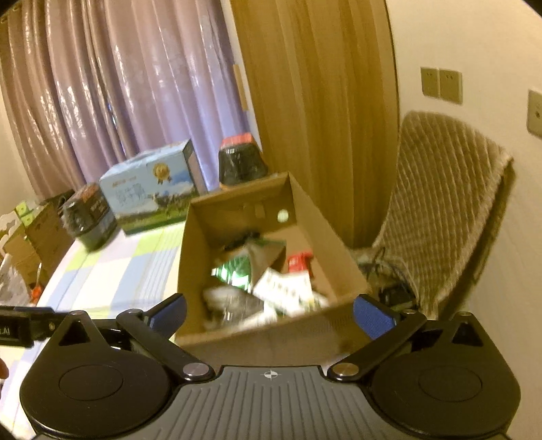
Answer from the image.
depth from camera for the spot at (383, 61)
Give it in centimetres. 67.5 cm
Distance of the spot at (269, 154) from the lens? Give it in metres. 0.808 m
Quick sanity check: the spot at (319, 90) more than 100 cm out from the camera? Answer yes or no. no
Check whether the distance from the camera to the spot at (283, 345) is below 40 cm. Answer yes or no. yes
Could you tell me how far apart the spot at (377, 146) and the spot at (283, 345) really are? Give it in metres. 0.806 m
